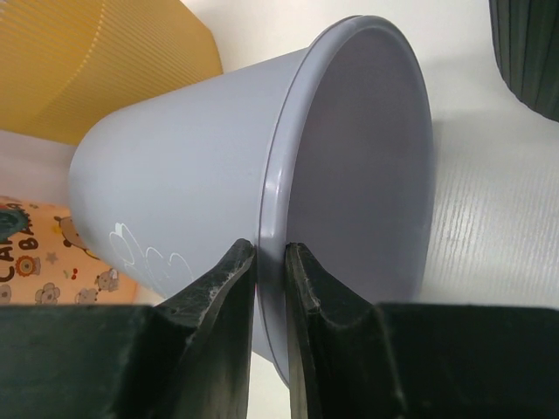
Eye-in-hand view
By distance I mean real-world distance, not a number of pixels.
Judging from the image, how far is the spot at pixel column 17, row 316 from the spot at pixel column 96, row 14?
37.0cm

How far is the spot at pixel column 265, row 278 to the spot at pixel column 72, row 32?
30.7cm

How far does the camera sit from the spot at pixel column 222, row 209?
15.1cm

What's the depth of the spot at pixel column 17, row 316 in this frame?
3.3cm

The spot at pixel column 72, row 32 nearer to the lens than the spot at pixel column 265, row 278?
nope

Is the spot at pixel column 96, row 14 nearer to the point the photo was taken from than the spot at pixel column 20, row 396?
nope

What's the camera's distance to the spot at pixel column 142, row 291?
52.2cm

